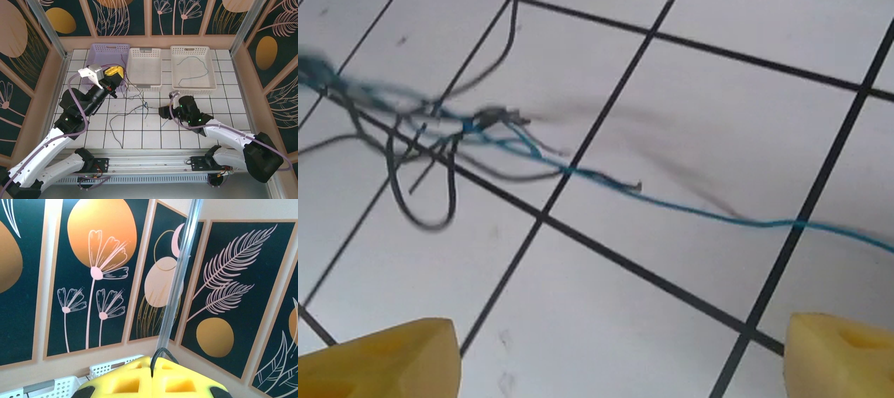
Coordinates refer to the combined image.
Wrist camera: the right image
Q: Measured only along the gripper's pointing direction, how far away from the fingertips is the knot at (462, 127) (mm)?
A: 194
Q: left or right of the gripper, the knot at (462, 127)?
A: left
